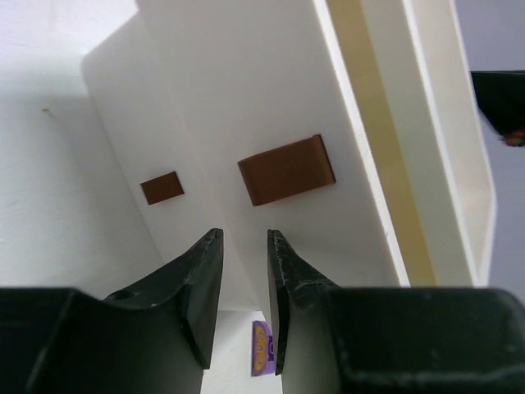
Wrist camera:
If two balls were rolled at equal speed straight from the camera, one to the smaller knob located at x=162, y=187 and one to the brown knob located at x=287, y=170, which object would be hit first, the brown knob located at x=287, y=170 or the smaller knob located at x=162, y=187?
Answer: the brown knob
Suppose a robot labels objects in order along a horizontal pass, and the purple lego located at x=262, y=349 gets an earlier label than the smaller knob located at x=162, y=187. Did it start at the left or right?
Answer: right
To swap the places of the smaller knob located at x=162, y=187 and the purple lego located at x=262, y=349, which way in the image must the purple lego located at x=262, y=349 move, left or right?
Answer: left
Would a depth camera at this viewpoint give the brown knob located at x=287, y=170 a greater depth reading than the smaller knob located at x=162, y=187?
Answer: no
